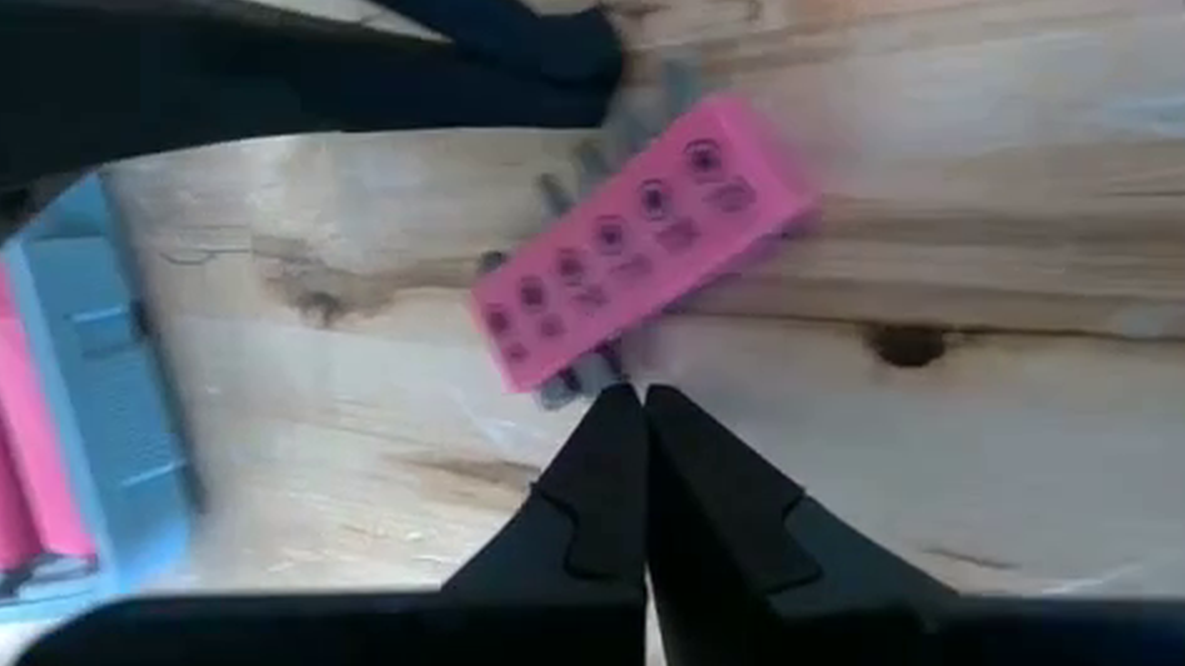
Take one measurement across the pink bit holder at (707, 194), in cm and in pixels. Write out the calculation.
Real size: about 1.8 cm
Edge pixels: (594, 193), (672, 301)
Size in pixels = sqrt((672 - 594)^2 + (301 - 193)^2) = 133 px
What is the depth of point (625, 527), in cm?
6.7
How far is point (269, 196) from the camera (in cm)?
16.0
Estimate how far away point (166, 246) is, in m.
0.185
